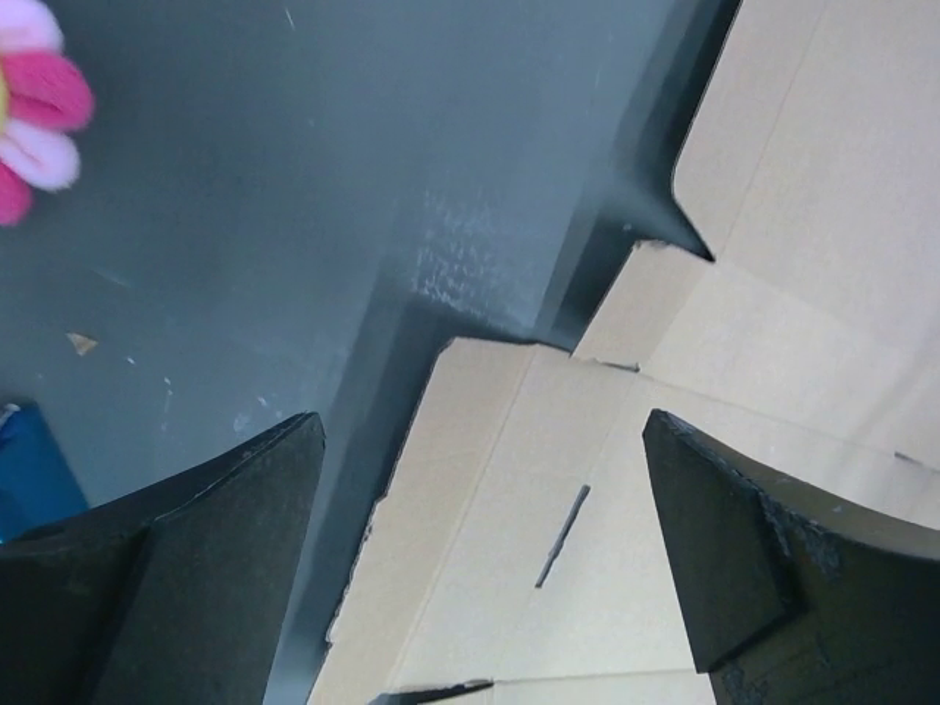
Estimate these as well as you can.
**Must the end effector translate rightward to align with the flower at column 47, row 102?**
no

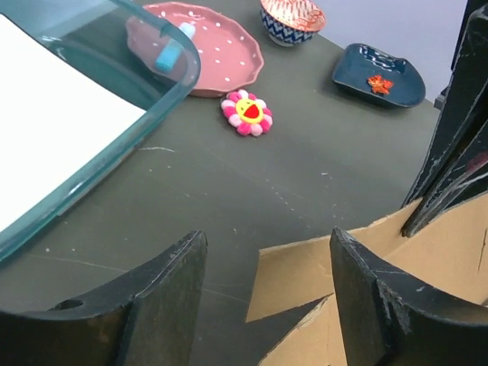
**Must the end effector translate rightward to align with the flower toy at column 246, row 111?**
no

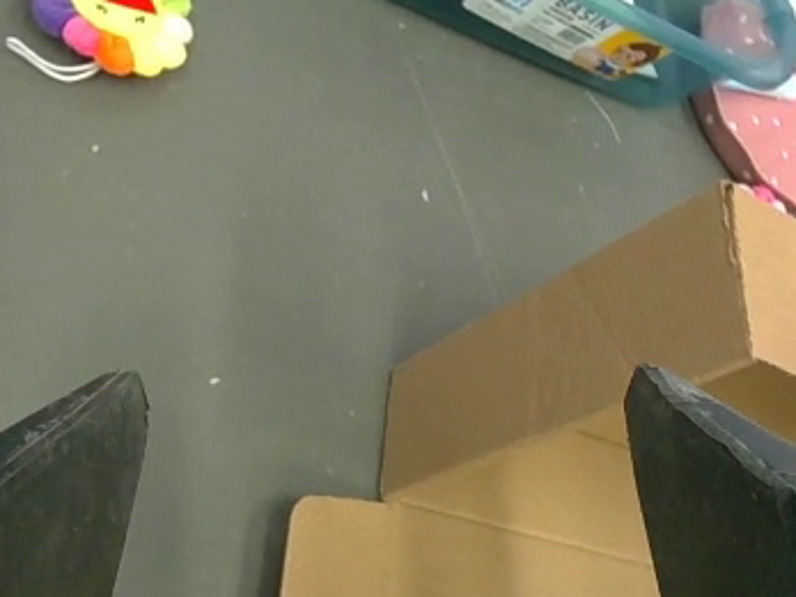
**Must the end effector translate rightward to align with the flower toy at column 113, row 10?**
no

